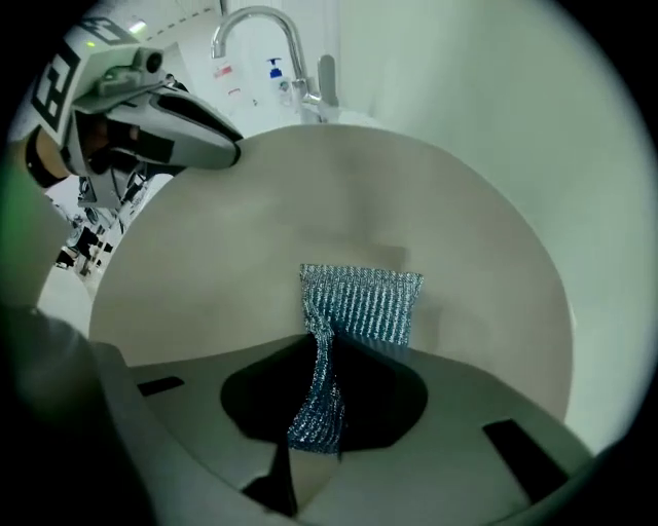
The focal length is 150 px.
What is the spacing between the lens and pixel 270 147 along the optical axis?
4.36 inches

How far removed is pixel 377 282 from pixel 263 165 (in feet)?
0.439

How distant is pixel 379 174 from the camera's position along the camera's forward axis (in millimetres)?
111

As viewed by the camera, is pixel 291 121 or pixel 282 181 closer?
pixel 282 181

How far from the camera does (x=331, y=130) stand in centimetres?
10.4

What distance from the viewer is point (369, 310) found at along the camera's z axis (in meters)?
0.112

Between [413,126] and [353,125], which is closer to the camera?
[353,125]

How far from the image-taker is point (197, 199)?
0.344ft

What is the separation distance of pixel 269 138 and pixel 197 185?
75mm

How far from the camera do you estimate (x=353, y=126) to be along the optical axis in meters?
0.099

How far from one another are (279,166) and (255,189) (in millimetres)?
27

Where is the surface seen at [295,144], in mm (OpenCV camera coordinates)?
(-29, -98, 111)

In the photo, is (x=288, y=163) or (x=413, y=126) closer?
(x=288, y=163)

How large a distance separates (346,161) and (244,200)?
90 millimetres

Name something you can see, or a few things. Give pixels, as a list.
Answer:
- blue mesh scrubber [360,303]
- pan [442,227]

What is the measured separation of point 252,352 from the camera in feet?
0.218

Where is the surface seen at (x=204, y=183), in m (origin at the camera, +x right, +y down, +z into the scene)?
(-0.108, -0.067, 0.104)

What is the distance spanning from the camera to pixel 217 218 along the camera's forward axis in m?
0.110
